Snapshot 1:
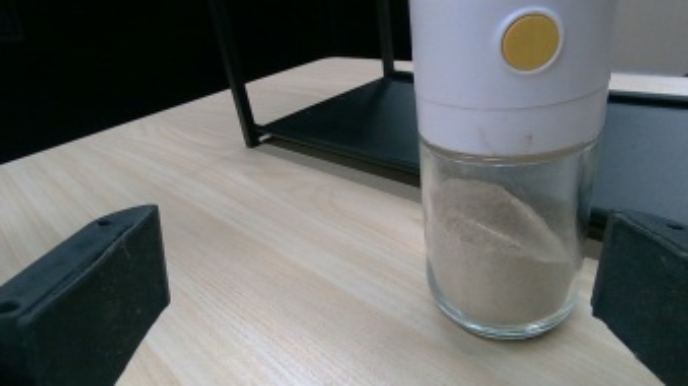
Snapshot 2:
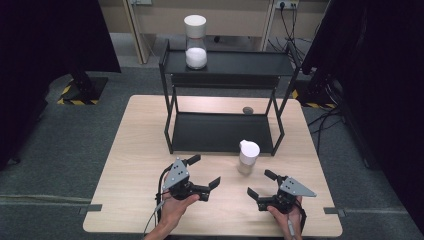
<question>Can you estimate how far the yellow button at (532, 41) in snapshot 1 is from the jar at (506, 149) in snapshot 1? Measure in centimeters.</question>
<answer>Approximately 3.0 cm.</answer>
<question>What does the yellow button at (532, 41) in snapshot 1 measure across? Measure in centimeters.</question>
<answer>Approximately 1.4 cm.</answer>
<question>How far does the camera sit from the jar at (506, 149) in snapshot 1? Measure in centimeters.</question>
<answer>Approximately 12.6 cm.</answer>
